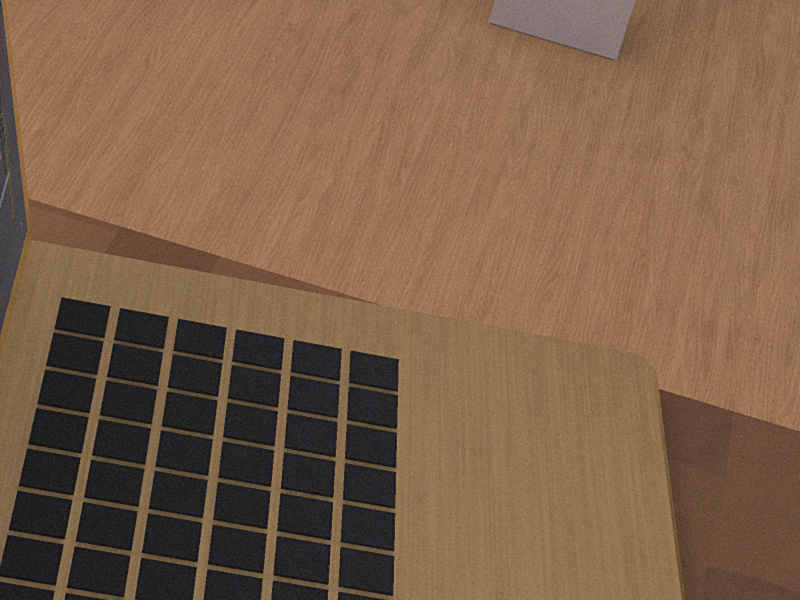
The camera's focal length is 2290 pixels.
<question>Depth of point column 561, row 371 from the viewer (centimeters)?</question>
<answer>Approx. 76.4 cm.</answer>
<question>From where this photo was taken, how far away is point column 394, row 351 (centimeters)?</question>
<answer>Approx. 75.3 cm.</answer>
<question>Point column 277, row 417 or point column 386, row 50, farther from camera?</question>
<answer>Point column 386, row 50.</answer>
